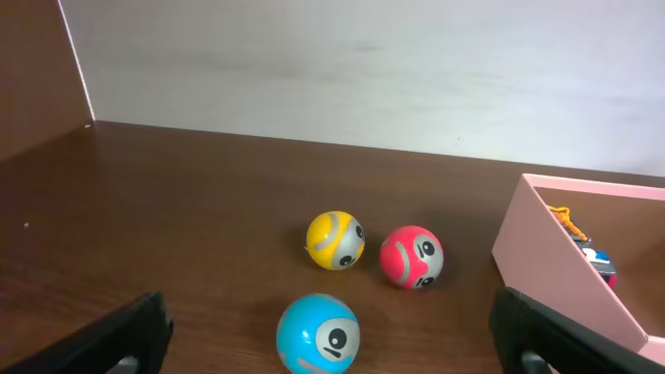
Suppose a cable pulls the yellow ball seen at (336,234) and the blue ball seen at (317,327) toward the lens at the same speed. Does the blue ball seen at (317,327) arrive first?
Answer:
Yes
Suppose the image is rotated 180 degrees. Which of the blue ball seen at (317,327) or the yellow ball seen at (336,234) would end up nearer the bottom edge?
Answer:
The yellow ball
If the yellow ball seen at (336,234) were put where the blue ball seen at (317,327) is and the blue ball seen at (317,327) where the yellow ball seen at (336,234) is, would the blue ball seen at (317,327) be moving away from the camera?
Answer:
Yes
